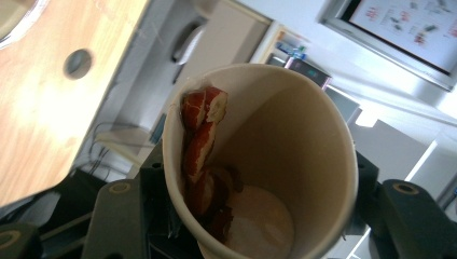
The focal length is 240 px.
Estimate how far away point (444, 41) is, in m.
1.216
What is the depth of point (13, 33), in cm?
12.9
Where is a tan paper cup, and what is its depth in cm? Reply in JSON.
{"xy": [285, 140], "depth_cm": 12.2}
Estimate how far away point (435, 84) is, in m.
1.249
